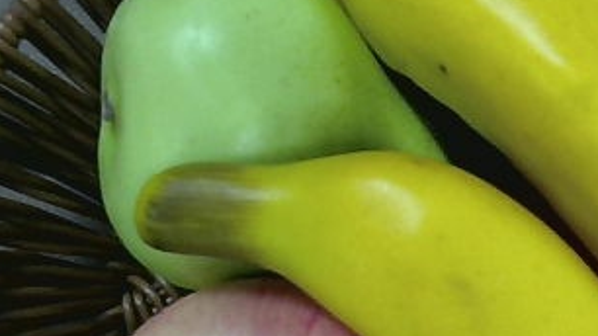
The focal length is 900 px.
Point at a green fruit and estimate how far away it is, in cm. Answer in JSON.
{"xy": [233, 59], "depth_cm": 18.0}
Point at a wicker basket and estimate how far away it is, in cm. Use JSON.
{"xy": [24, 288], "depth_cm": 22.5}
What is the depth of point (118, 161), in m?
0.194
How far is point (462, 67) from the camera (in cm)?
16.9
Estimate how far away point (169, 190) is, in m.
0.171
